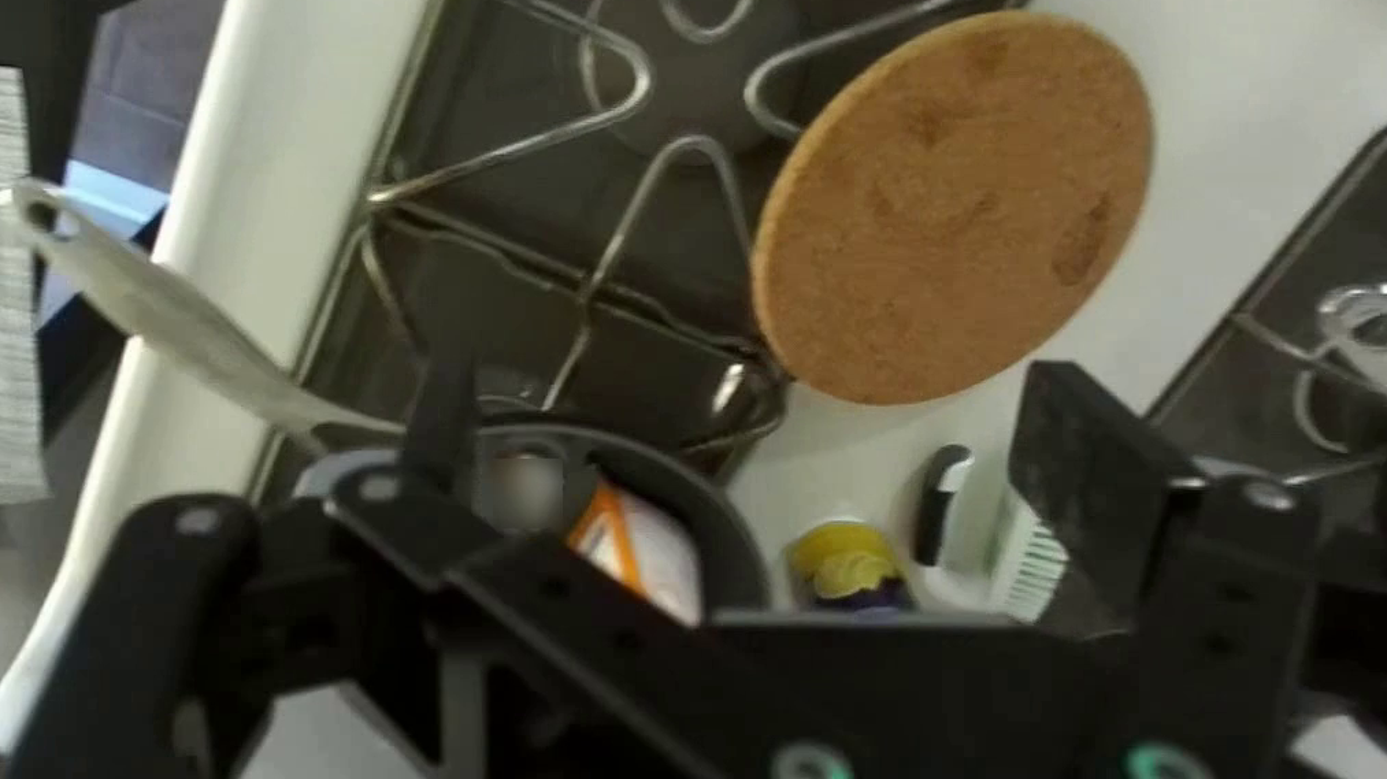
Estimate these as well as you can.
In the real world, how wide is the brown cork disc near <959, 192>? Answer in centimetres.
17.7 cm.
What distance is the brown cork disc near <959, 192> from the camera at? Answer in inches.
15.9 in.
